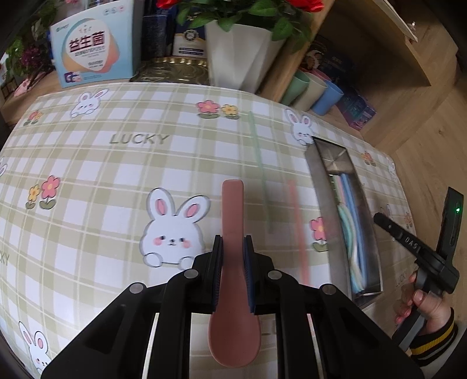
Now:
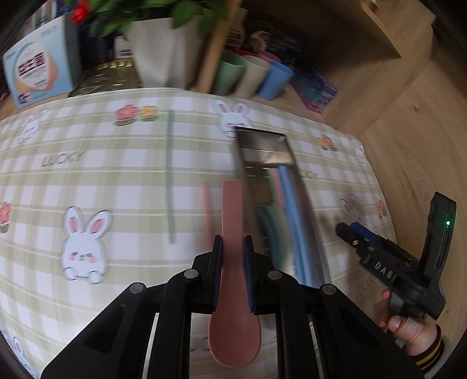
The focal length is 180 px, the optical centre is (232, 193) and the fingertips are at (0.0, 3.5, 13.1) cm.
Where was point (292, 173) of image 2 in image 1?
[350, 180]
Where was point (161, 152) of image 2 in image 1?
[251, 149]
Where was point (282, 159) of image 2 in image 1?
[342, 168]
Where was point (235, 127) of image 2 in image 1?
[313, 137]
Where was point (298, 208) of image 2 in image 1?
[356, 210]
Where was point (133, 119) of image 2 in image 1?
[216, 114]
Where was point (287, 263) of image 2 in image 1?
[354, 254]
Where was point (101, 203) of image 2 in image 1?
[195, 188]
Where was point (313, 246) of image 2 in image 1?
[367, 242]
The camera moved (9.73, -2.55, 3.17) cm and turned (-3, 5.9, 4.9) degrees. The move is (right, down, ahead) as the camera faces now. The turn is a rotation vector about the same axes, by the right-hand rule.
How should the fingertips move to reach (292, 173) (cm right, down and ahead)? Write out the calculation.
In image 1: (350, 180)
Lens distortion: too large to triangulate
Depth ≈ 26.5 cm
Right of the camera ≈ 9.2 cm
Down from the camera ≈ -3.2 cm
Offset = (right, down, depth) − fingertips = (9.2, -3.2, 26.5) − (0.0, 3.5, 13.1) = (9.2, -6.7, 13.4) cm
Between the fingers? no
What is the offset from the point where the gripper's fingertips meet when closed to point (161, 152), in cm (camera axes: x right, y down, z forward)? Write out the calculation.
In image 1: (251, 149)
Lens distortion: too large to triangulate
Depth ≈ 24.2 cm
Right of the camera ≈ -10.2 cm
Down from the camera ≈ -6.0 cm
Offset = (right, down, depth) − fingertips = (-10.2, -6.0, 24.2) − (0.0, 3.5, 13.1) = (-10.2, -9.5, 11.1) cm
Between the fingers? no
